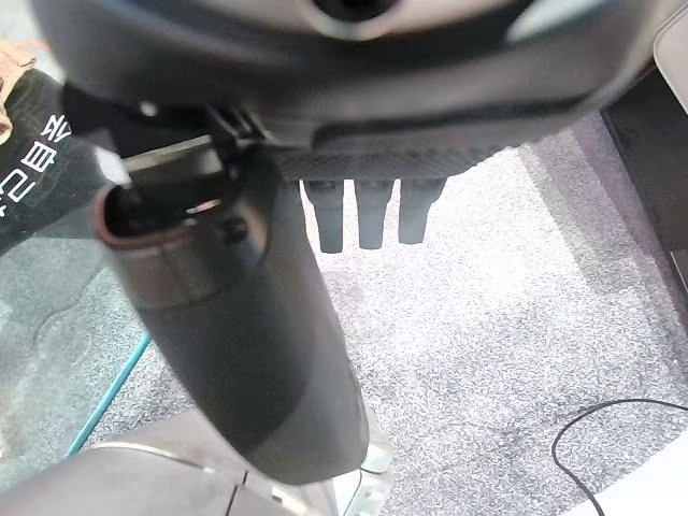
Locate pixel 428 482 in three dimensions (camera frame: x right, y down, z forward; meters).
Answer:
(0.137, 0.354, 0.539)

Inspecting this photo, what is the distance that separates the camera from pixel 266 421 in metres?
0.076

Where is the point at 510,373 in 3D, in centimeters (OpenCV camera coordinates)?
(28.8, 18.4, 57.0)

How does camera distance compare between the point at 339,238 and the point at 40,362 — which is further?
the point at 40,362

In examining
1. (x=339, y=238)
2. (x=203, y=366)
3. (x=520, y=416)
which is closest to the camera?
(x=203, y=366)

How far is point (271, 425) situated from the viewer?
7.7 centimetres

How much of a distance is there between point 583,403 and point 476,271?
0.289m

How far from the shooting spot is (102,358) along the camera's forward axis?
58.1 cm

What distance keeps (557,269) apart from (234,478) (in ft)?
2.146

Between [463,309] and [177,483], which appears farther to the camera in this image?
[463,309]

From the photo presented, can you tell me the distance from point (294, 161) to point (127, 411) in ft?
2.235

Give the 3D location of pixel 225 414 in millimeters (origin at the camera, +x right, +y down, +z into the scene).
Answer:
(-28, 33, 74)

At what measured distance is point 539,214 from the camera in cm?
63.9

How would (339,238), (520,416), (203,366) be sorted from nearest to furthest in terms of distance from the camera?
(203,366)
(339,238)
(520,416)

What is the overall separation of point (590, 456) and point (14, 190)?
85.1 cm

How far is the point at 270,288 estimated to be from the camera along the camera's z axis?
6.5 centimetres

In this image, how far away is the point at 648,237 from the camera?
640 mm

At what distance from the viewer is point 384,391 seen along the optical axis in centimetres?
55.8

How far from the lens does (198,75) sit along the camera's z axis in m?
0.047

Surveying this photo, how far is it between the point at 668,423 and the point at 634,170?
47.4 centimetres

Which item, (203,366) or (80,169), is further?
(80,169)

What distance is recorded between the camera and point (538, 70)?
4.6 cm
